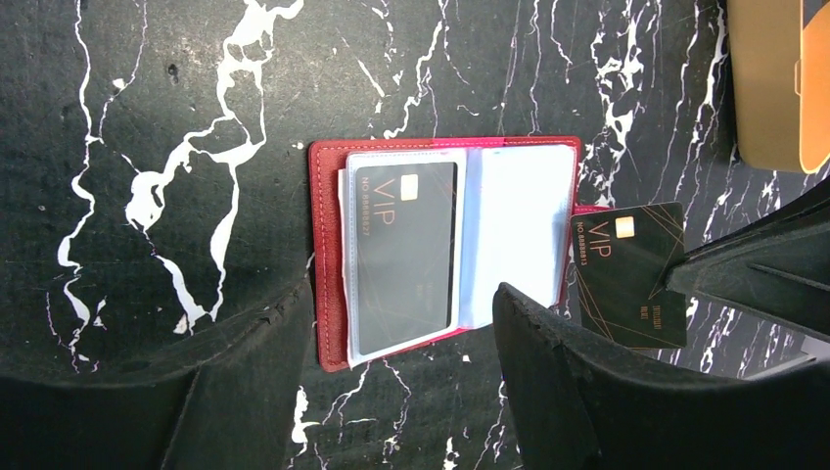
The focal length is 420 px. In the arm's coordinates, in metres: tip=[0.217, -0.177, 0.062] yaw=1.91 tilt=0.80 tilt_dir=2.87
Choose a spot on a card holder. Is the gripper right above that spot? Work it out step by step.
Card holder: pixel (488, 149)
Spot straight below the gripper: (357, 262)
Gap right in the image ≈ 0.070 m
Gap up in the image ≈ 0.046 m
Image right, in the arm's axes = (cos(yaw), sin(yaw)) = (cos(1.91), sin(1.91)) = (-0.333, 0.943)
Image up, in the arm's axes = (-sin(yaw), cos(yaw)) = (-0.943, -0.333)
Move = gap right × image right + gap up × image up = 0.070 × (-0.333, 0.943) + 0.046 × (-0.943, -0.333) = (-0.067, 0.051) m
Goal = tip + move = (0.217, -0.177) + (-0.067, 0.051) = (0.150, -0.126) m
Distance to move = √((-0.067)² + 0.051²) = 0.084 m
Lined up (within 0.02 m)? 0.084 ≥ 0.02, so no
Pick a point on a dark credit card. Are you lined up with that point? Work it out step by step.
Dark credit card: pixel (404, 193)
Spot straight below the gripper: (357, 262)
Gap right in the image ≈ 0.024 m
Gap up in the image ≈ 0.028 m
Image right, in the arm's axes = (cos(yaw), sin(yaw)) = (cos(1.91), sin(1.91)) = (-0.333, 0.943)
Image up, in the arm's axes = (-sin(yaw), cos(yaw)) = (-0.943, -0.333)
Move = gap right × image right + gap up × image up = 0.024 × (-0.333, 0.943) + 0.028 × (-0.943, -0.333) = (-0.034, 0.013) m
Goal = tip + move = (0.217, -0.177) + (-0.034, 0.013) = (0.183, -0.164) m
Distance to move = √((-0.034)² + 0.013²) = 0.036 m
Lined up (within 0.02 m)? 0.036 ≥ 0.02, so no
